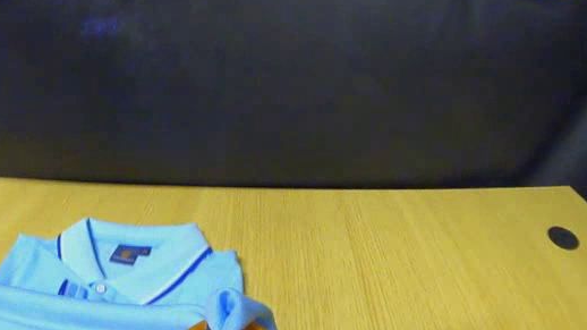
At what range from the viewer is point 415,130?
1.541 feet

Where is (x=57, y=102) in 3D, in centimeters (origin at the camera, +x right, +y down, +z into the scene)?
(-29.5, -9.3, 38.4)

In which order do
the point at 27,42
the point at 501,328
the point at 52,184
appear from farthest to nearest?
the point at 52,184 > the point at 27,42 > the point at 501,328

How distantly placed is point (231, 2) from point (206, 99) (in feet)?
0.434

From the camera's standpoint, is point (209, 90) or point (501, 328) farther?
point (209, 90)

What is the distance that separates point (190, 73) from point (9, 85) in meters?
0.249

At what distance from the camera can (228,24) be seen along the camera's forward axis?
0.372 meters

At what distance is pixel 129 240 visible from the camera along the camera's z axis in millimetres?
362

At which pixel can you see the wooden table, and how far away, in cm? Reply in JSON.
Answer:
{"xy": [430, 318], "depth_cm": 27.8}

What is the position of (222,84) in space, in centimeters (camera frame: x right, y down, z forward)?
(-8.0, -10.7, 40.8)

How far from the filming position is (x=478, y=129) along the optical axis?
1.584 feet

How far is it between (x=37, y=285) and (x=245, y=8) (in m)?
0.399

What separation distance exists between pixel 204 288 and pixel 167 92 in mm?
256

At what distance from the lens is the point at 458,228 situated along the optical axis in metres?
0.403

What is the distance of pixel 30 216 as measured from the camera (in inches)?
14.99

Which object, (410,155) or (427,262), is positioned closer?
(427,262)

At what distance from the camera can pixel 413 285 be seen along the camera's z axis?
318 mm

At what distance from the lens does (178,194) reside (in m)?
0.457
